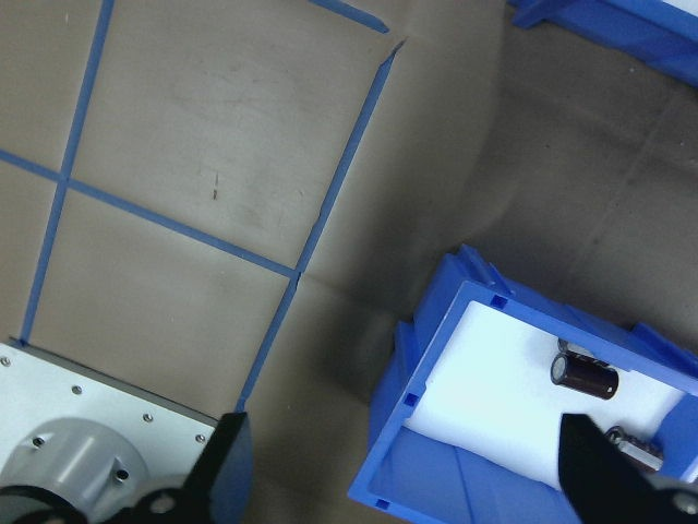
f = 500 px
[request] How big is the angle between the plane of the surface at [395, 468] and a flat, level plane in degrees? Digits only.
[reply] 90
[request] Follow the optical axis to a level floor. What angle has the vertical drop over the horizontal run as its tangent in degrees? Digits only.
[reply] 74
